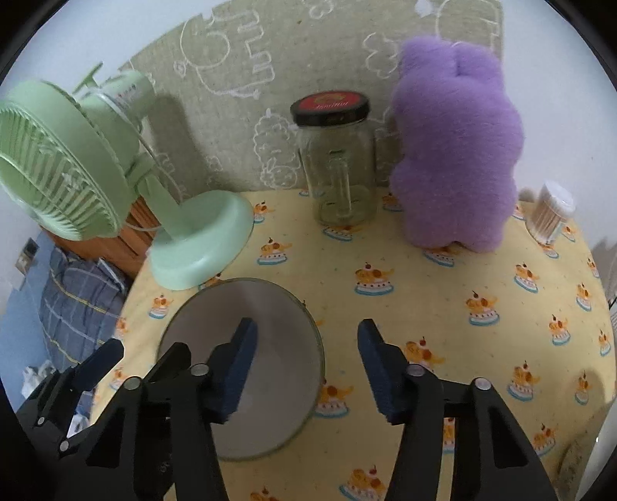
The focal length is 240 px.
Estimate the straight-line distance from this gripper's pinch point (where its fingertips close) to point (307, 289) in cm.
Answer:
10.3

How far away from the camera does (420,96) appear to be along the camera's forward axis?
146mm

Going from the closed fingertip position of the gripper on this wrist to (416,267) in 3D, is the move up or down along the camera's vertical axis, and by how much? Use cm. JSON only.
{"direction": "up", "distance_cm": 3.3}

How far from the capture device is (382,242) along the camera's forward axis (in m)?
0.24

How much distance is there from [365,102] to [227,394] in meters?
0.22

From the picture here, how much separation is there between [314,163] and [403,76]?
12.7 centimetres

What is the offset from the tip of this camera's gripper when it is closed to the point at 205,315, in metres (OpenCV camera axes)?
(-0.076, 0.001, 0.033)

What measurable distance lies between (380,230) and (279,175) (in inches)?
6.52

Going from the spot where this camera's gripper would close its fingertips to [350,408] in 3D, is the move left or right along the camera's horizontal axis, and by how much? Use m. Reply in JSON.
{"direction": "right", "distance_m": 0.033}

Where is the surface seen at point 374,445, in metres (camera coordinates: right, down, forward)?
(0.052, 0.140, 0.139)

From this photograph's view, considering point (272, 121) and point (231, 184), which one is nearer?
point (272, 121)

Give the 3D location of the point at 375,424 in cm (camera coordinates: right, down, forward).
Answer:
(5.3, 12.5, 14.9)

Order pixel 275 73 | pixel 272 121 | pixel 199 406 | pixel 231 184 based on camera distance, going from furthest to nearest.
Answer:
pixel 231 184 > pixel 272 121 > pixel 275 73 > pixel 199 406

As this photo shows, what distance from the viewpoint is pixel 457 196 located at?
16.8 cm

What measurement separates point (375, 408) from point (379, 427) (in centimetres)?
1.6

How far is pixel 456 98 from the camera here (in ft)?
0.42

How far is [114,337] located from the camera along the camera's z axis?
0.784ft

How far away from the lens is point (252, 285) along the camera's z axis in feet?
0.54

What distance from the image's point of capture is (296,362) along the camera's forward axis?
135mm

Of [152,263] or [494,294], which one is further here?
[152,263]

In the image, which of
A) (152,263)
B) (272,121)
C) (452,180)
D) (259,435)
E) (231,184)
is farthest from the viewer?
(231,184)

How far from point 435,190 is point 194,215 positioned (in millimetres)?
299

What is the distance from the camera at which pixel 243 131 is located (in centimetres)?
27.0

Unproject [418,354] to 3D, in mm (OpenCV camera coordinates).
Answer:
(93, 76, 173)

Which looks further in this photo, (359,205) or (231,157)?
(231,157)

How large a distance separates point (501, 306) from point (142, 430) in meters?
0.27

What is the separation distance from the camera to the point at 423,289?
20.5 cm
